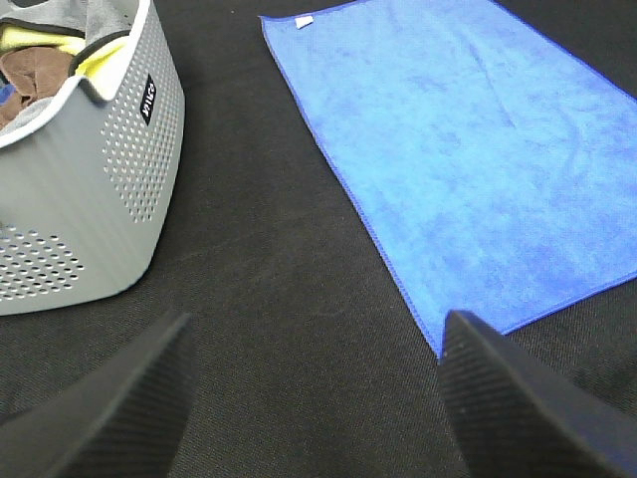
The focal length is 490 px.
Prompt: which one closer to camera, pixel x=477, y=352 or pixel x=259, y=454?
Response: pixel x=477, y=352

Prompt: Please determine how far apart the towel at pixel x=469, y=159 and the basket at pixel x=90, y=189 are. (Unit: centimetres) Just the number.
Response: 36.1

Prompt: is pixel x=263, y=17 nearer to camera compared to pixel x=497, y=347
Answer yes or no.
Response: No.

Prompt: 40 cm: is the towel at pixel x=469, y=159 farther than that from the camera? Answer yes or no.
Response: Yes.

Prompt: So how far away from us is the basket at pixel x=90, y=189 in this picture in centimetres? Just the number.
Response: 37.1

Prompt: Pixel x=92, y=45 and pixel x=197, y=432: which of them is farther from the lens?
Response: pixel x=92, y=45

